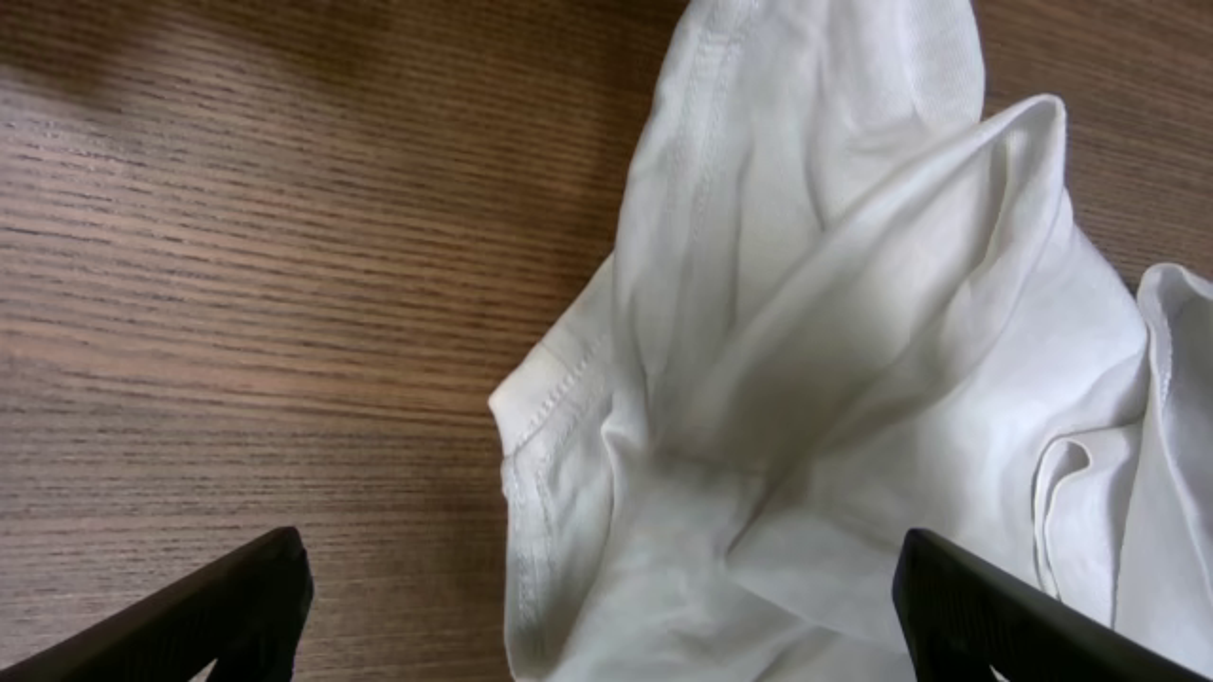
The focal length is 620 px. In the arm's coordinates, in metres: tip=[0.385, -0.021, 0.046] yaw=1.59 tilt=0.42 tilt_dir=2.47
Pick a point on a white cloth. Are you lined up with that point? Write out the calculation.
White cloth: at (840, 366)
Spot straight below the gripper: (542, 457)
Gap right in the picture ~ 0.075 m
Gap up in the picture ~ 0.020 m
Picture right, in the arm's axes = (cos(yaw), sin(yaw)) = (cos(1.59), sin(1.59)) = (-0.019, 1.000)
Picture up, in the arm's axes = (-sin(yaw), cos(yaw)) = (-1.000, -0.019)
Move = gap right * picture right + gap up * picture up = 0.075 * (-0.019, 1.000) + 0.020 * (-1.000, -0.019) = (-0.021, 0.075) m
New position = tip + move = (0.385, -0.021) + (-0.021, 0.075) = (0.364, 0.054) m
Length of the move = sqrt((-0.021)**2 + 0.075**2) = 0.078 m
Lined up (within 0.02 m)? 0.078 >= 0.02, so no
